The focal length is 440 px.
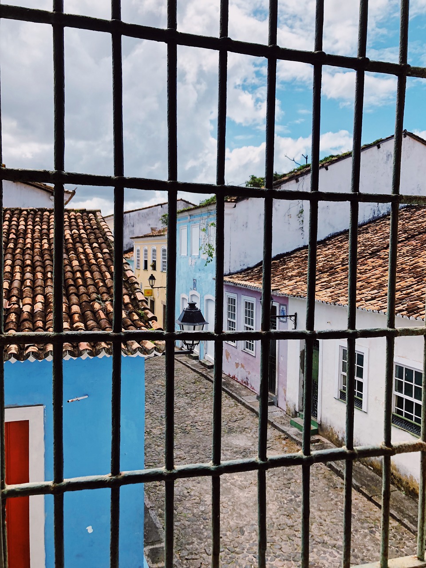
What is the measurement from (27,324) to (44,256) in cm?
197

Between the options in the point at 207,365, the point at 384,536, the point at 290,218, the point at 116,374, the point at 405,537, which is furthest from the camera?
the point at 207,365

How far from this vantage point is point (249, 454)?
28.5 ft

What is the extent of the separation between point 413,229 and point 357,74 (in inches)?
364

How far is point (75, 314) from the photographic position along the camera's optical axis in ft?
15.8

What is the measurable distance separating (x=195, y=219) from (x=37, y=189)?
539 centimetres

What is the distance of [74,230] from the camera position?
7.23 metres

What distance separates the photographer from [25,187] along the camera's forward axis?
11.4m

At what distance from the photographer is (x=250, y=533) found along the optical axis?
632 centimetres

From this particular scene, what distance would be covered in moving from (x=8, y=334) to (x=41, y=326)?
334 cm

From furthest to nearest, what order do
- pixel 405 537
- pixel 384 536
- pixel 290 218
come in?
pixel 290 218
pixel 405 537
pixel 384 536

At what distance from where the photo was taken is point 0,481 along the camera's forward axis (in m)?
1.34

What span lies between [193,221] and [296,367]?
6.83m

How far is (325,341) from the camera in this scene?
30.7 feet

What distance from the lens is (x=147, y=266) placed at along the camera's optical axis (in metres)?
20.9

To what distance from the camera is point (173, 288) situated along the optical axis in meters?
1.55

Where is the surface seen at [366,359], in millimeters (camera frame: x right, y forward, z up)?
(2797, 8031, -1372)

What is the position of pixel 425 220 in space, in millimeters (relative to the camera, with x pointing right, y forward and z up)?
(4992, 10328, 1494)

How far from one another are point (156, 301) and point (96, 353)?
1593cm

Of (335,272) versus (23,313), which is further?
(335,272)

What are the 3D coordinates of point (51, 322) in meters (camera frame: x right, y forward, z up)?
(-1.71, 4.64, -0.41)

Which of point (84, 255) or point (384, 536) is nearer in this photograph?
point (384, 536)

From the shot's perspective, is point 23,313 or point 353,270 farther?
point 23,313
